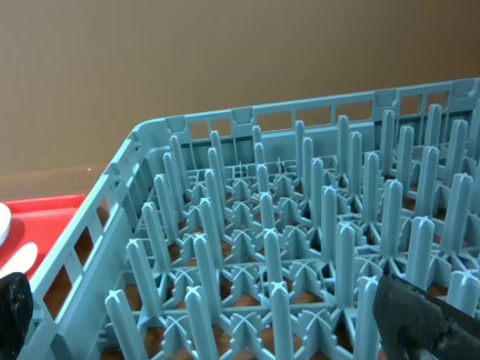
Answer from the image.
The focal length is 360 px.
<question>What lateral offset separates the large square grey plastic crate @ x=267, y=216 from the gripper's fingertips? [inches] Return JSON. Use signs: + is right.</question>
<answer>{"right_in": 2.6}</answer>
